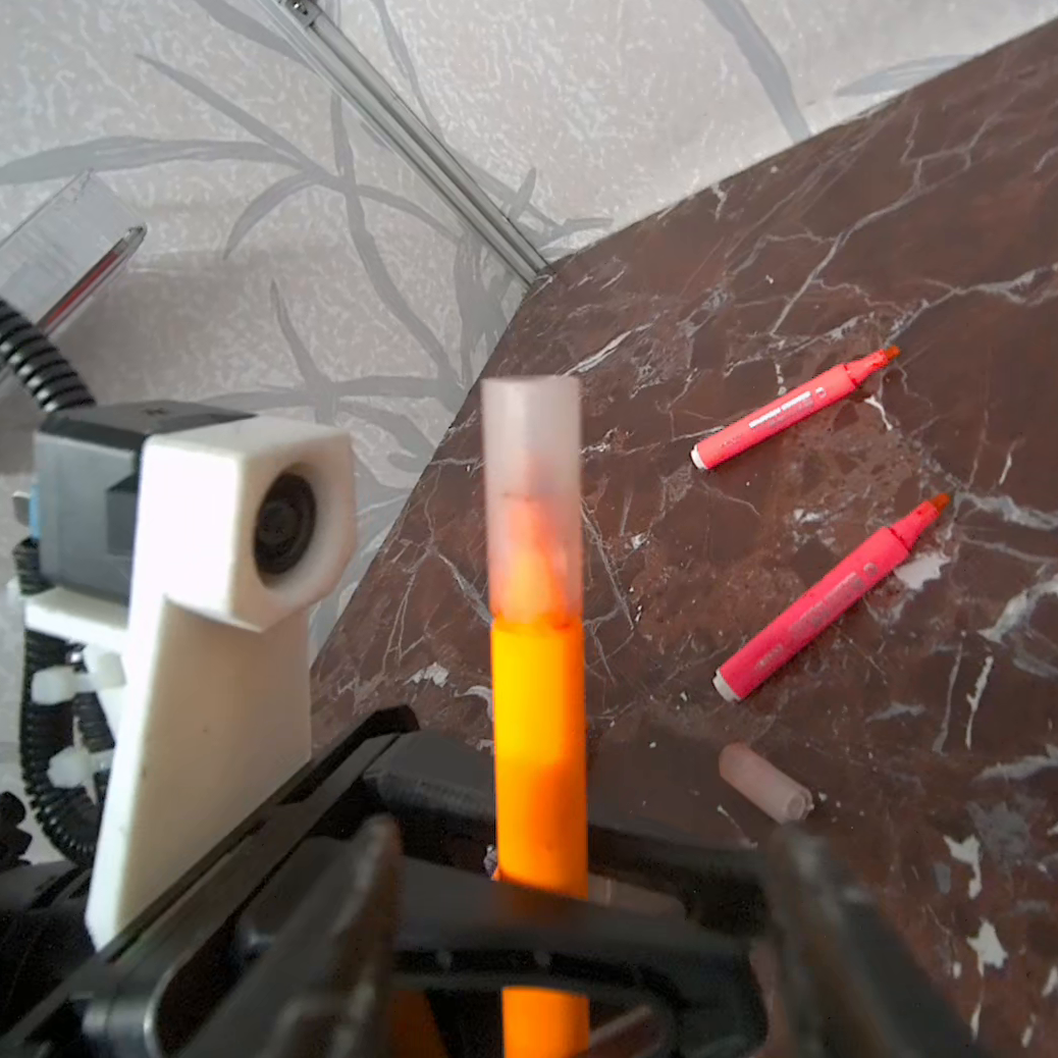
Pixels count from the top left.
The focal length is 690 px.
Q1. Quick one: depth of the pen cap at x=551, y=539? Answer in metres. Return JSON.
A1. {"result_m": 0.11}

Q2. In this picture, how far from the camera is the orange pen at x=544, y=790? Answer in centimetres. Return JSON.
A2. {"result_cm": 11}

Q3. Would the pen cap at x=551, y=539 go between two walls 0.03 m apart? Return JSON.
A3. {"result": true}

